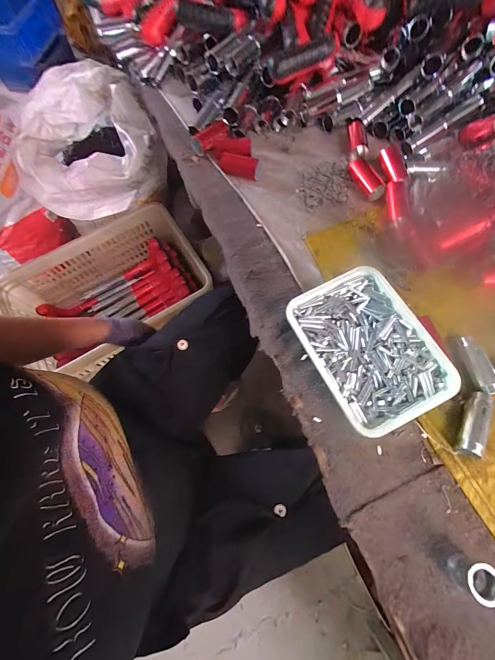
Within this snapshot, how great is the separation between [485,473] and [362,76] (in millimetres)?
606

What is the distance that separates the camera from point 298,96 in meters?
0.513

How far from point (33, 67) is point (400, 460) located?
253.5 cm

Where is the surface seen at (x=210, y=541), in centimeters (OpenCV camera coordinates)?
(-4.8, 27.5, 38.3)

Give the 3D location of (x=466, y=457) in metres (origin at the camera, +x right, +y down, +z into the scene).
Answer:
(0.236, 0.138, 0.317)

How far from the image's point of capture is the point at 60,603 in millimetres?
177

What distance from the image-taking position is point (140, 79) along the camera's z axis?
1.953ft

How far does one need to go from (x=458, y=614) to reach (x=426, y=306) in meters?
0.325

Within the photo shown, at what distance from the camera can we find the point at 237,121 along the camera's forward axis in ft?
1.619

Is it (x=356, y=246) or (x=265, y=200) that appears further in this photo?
(x=265, y=200)

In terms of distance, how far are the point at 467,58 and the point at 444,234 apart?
31.0 cm

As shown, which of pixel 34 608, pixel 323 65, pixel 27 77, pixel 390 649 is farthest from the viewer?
pixel 27 77

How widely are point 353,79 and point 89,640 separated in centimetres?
74.8

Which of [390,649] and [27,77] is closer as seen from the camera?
[390,649]

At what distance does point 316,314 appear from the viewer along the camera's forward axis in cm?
35.2

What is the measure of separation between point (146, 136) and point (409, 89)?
59.6 cm

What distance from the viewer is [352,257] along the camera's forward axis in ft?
1.358

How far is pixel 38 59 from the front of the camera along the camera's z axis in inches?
65.70

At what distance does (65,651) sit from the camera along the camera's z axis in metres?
0.168

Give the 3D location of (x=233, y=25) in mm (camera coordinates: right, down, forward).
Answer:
(-24, -542, 523)

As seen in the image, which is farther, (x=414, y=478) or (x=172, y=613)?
(x=172, y=613)

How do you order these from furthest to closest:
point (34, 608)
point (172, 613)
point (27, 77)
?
1. point (27, 77)
2. point (172, 613)
3. point (34, 608)

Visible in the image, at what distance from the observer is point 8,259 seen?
3.273ft
